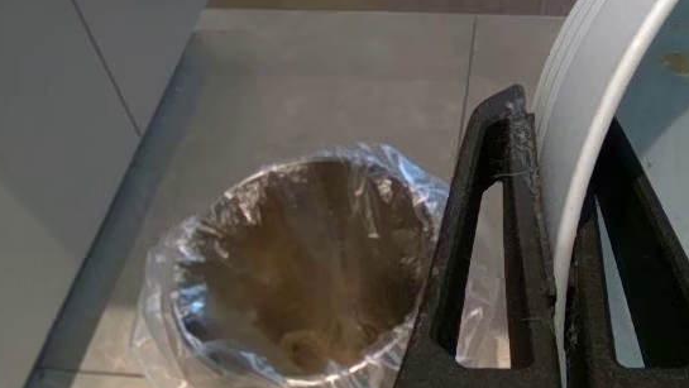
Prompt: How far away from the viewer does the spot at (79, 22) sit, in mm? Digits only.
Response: 828

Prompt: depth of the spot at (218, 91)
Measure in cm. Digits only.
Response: 112.0

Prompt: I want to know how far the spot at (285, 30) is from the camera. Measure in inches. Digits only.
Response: 46.7

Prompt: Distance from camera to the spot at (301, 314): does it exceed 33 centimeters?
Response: yes

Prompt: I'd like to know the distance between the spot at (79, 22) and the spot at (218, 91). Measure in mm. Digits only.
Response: 306

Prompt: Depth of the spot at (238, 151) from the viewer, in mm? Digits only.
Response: 1051

